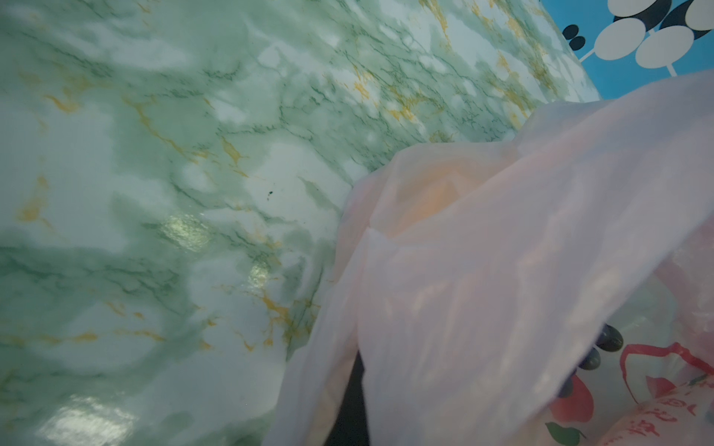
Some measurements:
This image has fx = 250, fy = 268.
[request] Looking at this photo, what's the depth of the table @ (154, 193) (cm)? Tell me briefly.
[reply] 11.4cm, roughly.
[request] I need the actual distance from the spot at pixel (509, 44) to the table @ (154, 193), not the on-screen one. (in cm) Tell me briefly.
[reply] ~35.4cm
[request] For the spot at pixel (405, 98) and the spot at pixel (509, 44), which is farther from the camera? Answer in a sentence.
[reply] The spot at pixel (509, 44), it's more distant.
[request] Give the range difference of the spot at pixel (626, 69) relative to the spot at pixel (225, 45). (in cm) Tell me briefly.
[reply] 26.0cm behind.
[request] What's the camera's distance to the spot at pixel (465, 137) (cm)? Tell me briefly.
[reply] Estimated at 22.2cm.
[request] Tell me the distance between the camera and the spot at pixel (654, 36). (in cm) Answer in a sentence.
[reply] I'd say 35.8cm.
